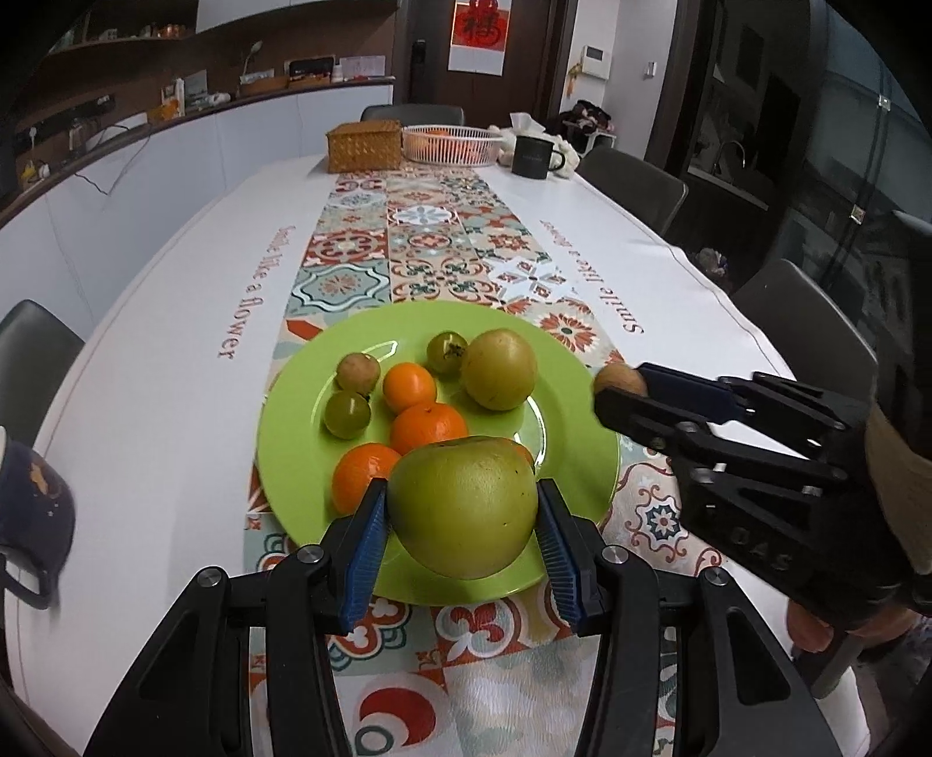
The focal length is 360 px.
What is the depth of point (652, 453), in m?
0.225
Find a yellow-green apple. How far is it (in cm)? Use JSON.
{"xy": [498, 368], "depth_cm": 20.4}
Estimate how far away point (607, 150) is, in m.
0.696
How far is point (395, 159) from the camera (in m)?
0.632
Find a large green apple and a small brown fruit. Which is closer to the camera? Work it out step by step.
Large green apple: pixel (463, 506), depth ≈ 9.3 cm
Small brown fruit: pixel (357, 374), depth ≈ 21.1 cm
Compare the depths: 9.3 < 21.1
Closer to the camera: large green apple
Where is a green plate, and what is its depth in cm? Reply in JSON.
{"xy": [296, 419], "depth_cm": 19.8}
